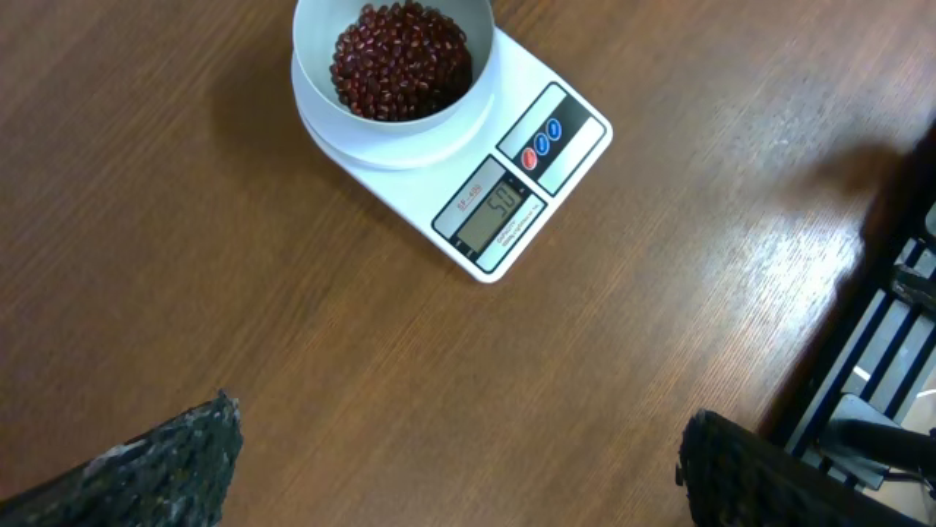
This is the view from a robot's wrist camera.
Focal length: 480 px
**Question:** How far am I from the scale bowl at 313,53, measured at the fingertips?
**Answer:** 28 cm

